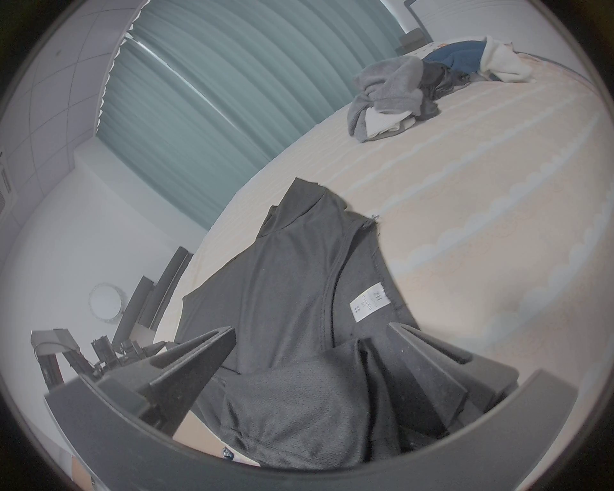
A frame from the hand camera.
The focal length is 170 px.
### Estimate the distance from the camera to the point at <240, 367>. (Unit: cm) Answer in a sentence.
It's roughly 17.2 cm from the lens.

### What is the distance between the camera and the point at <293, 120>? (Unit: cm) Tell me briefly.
120.5 cm from the camera.

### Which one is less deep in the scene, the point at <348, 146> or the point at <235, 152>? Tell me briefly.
Looks like the point at <348, 146>.

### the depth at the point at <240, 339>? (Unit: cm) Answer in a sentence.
The point at <240, 339> sits about 20.3 cm away.

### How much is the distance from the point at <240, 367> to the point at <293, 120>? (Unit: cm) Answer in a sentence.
It comes to 160.1 cm.

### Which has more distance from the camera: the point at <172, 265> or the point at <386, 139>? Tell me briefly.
The point at <172, 265>, I'd say.

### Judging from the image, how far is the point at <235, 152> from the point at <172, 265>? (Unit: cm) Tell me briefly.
Roughly 166.3 cm in a straight line.

